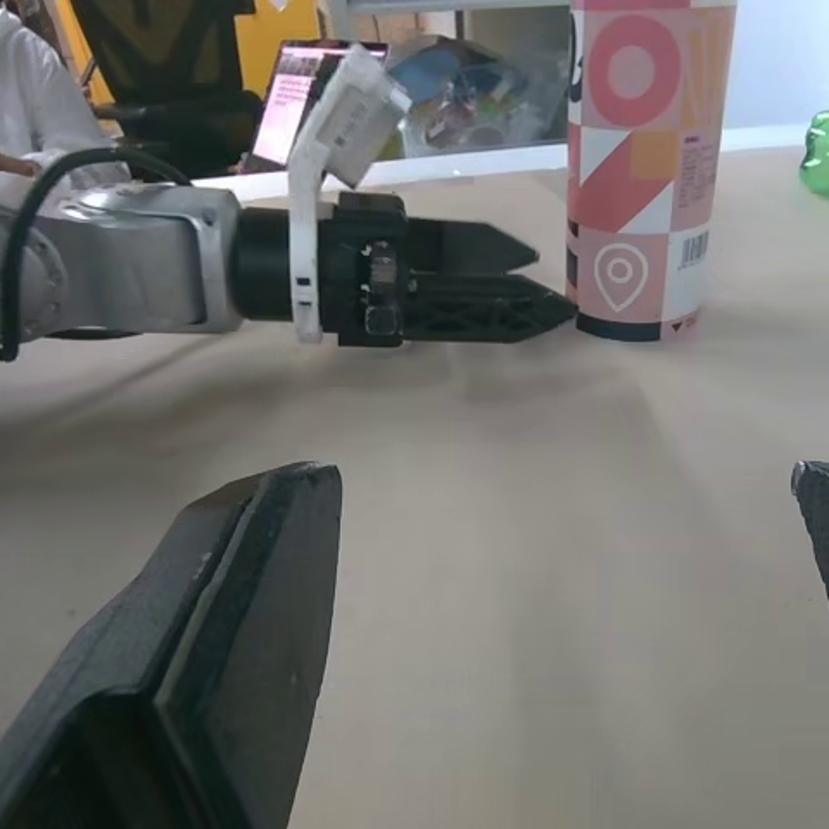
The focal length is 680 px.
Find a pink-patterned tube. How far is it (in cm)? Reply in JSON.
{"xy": [650, 59], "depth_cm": 26.0}
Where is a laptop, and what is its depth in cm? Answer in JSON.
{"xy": [304, 61], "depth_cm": 101.4}
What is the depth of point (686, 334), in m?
0.34
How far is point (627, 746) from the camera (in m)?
0.15
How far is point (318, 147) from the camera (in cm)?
26.4
